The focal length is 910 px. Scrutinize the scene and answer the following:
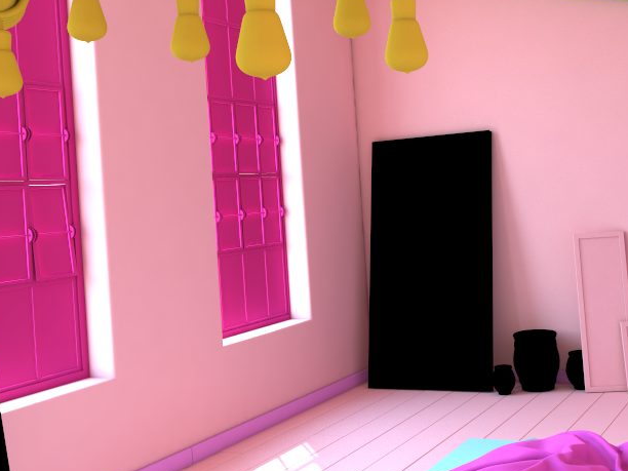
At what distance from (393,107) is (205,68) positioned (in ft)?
6.84

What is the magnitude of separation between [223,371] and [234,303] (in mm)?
683

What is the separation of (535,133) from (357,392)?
2714 millimetres

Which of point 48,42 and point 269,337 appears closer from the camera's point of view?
point 48,42

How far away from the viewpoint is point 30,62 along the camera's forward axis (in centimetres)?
545

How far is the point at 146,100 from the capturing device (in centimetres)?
598

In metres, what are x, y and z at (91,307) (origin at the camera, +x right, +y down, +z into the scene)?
(-1.35, 0.43, 5.73)

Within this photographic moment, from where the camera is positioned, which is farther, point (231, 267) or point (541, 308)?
point (541, 308)

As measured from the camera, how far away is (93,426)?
5510mm

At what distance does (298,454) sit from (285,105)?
292cm

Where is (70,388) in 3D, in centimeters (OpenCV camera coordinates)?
(-140, 88, 546)

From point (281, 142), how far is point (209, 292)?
1.75m

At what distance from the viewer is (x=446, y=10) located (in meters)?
7.96

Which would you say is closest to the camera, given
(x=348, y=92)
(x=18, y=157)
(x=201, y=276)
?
(x=18, y=157)

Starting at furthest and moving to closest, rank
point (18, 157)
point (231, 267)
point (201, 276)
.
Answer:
point (231, 267)
point (201, 276)
point (18, 157)

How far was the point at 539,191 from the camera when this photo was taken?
7.65 meters

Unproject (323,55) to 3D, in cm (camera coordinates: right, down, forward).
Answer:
(8, -159, 800)

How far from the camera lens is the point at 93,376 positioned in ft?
18.9

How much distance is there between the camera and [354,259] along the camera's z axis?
836 cm

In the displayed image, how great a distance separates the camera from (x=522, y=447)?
4.46 metres

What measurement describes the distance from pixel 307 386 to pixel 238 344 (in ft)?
3.42

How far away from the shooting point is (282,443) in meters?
6.55

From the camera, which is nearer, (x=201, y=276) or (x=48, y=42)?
(x=48, y=42)
